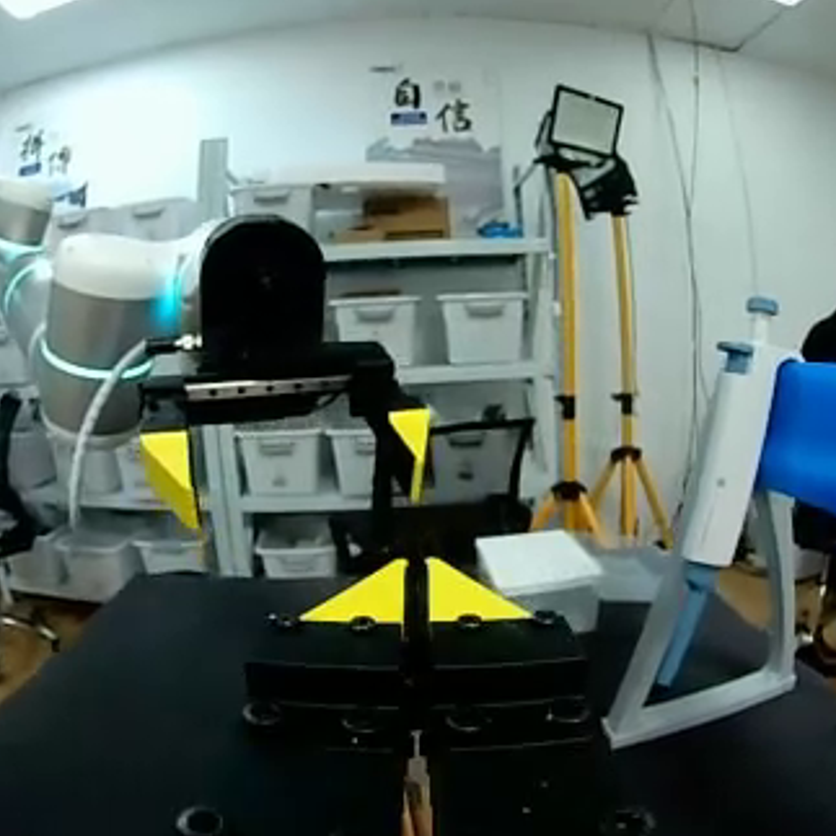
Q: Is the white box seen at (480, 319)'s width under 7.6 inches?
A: no
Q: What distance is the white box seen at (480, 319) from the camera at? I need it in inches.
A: 70.2
